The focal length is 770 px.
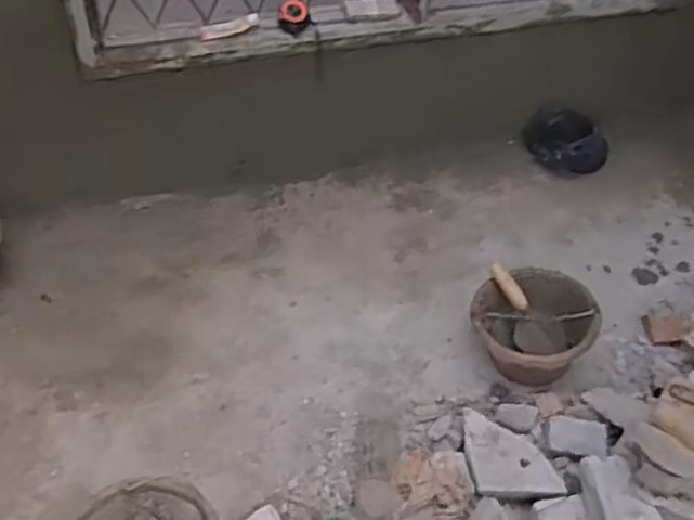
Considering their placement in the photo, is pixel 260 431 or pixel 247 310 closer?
pixel 260 431

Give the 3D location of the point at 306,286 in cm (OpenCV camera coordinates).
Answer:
(-10.4, 6.9, 197.7)

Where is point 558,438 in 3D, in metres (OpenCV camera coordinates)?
(0.444, 0.375, 1.619)

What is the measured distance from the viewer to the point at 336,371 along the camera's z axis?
1.75m

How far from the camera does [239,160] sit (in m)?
2.13

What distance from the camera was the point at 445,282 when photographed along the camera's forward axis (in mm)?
2000

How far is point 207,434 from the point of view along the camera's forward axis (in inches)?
63.56

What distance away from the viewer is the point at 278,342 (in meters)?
1.81

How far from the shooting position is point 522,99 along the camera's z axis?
88.94 inches

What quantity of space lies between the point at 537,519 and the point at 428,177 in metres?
1.06

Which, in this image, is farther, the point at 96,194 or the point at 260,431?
the point at 96,194

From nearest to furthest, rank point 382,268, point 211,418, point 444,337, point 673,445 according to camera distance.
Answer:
point 673,445 → point 211,418 → point 444,337 → point 382,268

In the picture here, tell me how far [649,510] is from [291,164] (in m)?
1.26

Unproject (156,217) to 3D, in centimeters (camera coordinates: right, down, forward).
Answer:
(-52.1, -11.7, 208.4)

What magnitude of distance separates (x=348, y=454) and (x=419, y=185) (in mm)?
918

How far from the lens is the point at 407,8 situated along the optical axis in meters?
1.95

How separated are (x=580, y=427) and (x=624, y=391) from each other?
18.6 cm

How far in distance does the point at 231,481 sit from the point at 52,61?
1020 mm

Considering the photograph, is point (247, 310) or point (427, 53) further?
point (427, 53)

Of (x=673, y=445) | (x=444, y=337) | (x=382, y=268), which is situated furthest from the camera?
(x=382, y=268)

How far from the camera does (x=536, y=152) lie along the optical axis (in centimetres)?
232.8

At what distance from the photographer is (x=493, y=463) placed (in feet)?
5.13
